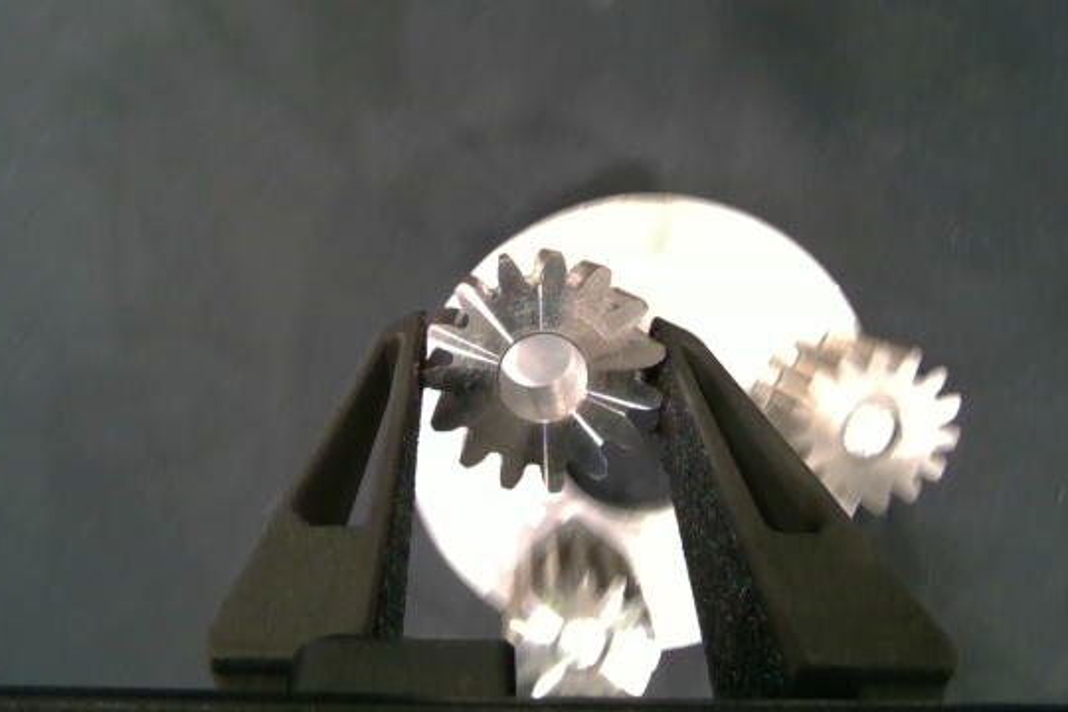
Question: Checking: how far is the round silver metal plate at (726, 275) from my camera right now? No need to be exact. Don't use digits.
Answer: eighteen centimetres

